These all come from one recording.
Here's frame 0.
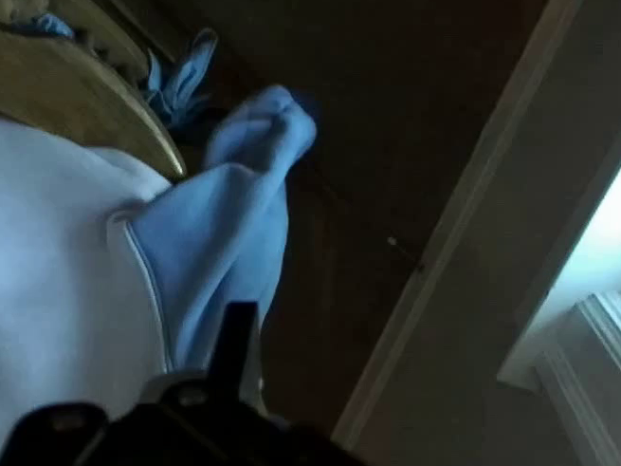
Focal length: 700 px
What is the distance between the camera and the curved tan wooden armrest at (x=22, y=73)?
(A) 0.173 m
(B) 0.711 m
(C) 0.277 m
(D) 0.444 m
(D)
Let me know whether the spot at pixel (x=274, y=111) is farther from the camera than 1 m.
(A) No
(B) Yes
(A)
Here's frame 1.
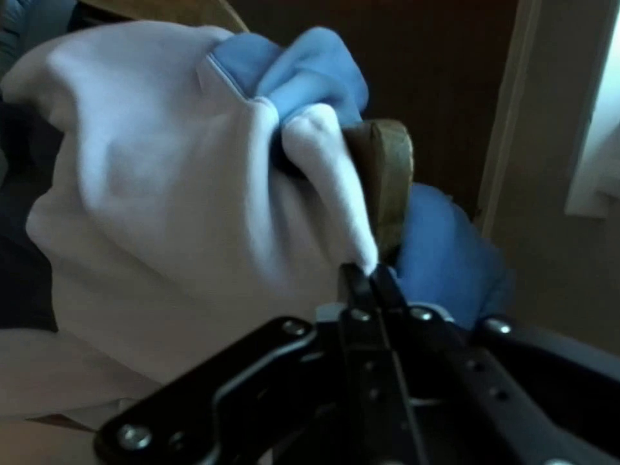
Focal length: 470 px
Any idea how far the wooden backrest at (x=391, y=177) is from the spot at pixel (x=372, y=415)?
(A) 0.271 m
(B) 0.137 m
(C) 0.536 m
(B)
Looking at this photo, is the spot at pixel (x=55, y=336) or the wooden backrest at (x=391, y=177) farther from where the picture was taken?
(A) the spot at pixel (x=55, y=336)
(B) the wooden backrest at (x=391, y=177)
(A)
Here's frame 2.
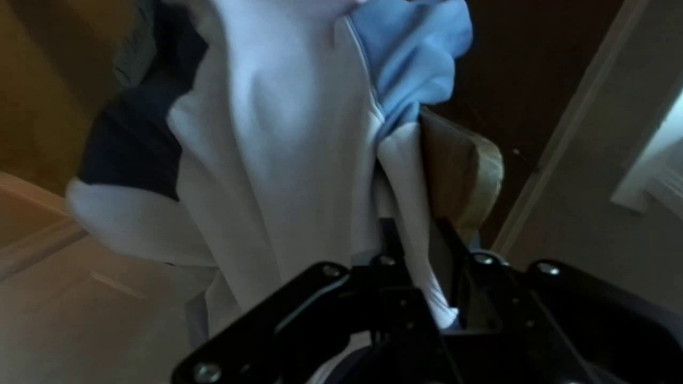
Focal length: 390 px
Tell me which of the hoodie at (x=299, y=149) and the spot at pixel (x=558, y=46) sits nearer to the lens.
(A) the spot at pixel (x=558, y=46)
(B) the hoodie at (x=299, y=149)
(B)
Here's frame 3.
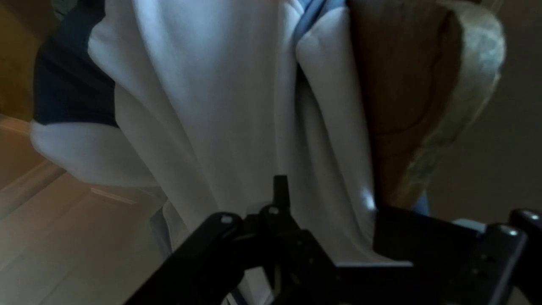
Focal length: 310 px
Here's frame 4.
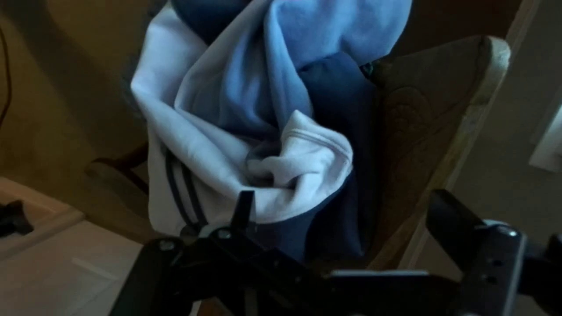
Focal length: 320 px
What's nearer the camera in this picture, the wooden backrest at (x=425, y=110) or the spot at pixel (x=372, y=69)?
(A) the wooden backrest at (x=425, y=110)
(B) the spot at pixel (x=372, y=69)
(A)
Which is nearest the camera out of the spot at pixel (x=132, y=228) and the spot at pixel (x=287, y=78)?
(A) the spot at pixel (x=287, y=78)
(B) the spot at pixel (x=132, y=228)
(A)
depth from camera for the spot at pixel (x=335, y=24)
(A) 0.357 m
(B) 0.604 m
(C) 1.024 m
(A)
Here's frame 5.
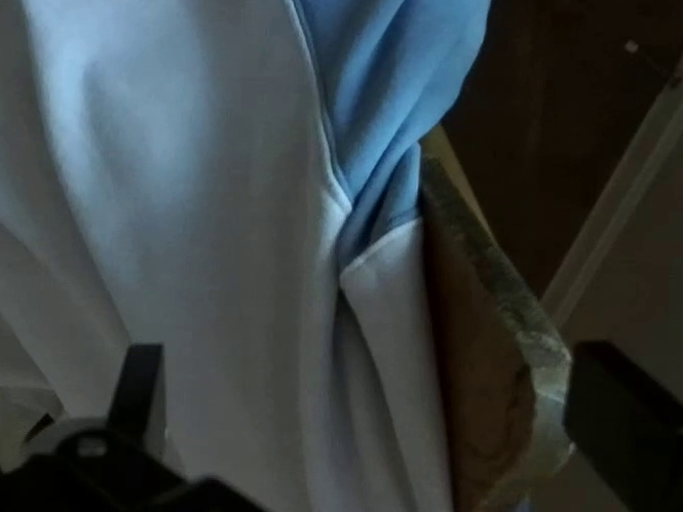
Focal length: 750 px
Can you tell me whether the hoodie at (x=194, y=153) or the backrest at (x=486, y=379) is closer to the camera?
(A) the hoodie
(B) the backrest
(B)
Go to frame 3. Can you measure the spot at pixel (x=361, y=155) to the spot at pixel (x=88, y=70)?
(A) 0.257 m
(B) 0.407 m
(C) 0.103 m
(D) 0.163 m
(B)
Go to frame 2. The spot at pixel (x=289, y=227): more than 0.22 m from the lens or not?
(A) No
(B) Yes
(B)
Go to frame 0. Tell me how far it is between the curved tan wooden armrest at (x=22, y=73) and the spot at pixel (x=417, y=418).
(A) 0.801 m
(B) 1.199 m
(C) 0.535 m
(A)
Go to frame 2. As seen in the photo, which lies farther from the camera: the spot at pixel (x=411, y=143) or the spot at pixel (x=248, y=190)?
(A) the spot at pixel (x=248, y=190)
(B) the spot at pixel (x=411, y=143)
(A)
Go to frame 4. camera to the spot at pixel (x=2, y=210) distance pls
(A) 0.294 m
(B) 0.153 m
(A)
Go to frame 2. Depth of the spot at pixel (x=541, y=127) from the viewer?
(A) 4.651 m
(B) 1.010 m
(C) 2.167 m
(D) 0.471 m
(B)
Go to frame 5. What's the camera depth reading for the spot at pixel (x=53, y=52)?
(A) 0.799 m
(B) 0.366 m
(B)
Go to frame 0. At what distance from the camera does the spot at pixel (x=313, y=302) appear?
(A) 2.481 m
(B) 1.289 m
(B)
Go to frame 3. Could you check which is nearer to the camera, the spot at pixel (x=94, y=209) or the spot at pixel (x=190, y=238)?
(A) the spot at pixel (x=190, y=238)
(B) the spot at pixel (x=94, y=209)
(A)
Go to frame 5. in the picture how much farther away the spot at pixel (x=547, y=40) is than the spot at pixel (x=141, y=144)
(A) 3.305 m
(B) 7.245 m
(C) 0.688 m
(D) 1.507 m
(C)
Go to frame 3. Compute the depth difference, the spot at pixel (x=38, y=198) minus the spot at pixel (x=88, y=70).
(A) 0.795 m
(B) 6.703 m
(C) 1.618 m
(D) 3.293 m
(A)
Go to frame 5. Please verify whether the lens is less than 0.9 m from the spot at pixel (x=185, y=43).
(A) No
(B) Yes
(B)
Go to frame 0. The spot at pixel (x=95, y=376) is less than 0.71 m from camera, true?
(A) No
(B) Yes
(B)
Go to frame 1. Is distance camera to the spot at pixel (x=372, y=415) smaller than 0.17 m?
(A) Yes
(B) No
(A)
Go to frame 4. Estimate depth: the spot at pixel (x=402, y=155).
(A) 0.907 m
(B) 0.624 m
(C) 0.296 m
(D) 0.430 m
(C)
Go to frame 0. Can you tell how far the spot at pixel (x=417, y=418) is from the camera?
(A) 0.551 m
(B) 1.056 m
(B)
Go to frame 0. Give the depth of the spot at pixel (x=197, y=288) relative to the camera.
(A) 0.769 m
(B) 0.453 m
(B)
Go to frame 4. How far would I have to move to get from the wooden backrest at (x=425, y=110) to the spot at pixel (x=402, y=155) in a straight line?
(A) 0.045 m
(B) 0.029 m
(A)
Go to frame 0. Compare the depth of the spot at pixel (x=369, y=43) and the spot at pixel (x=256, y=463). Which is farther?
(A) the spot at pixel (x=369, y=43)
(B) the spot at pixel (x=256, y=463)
(A)
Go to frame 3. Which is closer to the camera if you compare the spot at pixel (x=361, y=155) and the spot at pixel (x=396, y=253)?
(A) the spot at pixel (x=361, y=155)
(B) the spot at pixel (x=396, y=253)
(B)
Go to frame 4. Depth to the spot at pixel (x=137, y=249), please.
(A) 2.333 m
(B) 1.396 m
(B)
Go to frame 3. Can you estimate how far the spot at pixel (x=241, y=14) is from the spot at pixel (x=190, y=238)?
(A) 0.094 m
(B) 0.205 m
(B)
